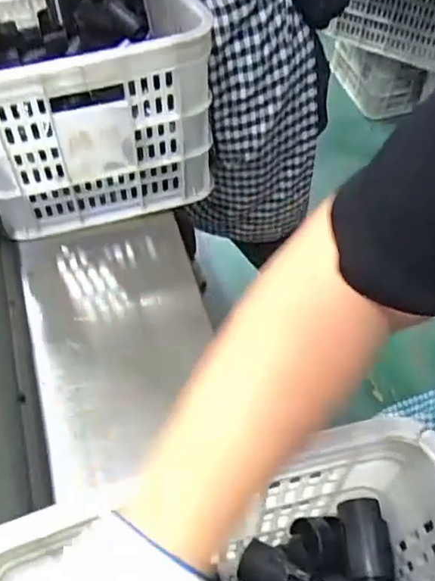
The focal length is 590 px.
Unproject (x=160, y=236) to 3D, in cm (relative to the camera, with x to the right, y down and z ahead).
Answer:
(-9.2, -8.5, 93.2)

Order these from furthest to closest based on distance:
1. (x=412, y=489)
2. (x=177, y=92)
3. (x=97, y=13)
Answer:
(x=97, y=13) → (x=177, y=92) → (x=412, y=489)

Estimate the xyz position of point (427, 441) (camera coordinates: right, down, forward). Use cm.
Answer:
(14.7, 10.6, 42.0)

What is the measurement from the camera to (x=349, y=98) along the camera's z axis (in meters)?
2.016

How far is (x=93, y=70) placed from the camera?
27.21 inches

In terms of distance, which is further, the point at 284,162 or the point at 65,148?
the point at 284,162

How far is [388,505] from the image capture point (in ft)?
1.689

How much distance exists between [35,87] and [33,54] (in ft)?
1.415

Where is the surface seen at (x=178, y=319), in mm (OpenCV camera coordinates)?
(-56, 41, 824)

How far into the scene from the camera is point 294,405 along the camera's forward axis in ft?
1.144

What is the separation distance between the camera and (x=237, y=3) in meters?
0.767

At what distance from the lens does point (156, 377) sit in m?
0.768

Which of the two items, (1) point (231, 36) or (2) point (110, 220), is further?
(2) point (110, 220)

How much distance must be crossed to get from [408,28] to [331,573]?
158.9 cm

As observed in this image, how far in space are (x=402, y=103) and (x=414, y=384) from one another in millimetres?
1373

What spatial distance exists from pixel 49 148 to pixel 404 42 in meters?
1.338

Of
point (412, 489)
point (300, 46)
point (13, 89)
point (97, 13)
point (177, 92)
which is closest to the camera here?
point (412, 489)

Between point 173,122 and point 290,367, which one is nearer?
point 290,367

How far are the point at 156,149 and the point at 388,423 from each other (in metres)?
0.536

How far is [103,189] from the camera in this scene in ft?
2.810

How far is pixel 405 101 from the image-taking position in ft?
6.243

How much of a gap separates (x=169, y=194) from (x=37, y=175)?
20.3 cm

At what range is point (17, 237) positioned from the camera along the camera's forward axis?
865 mm
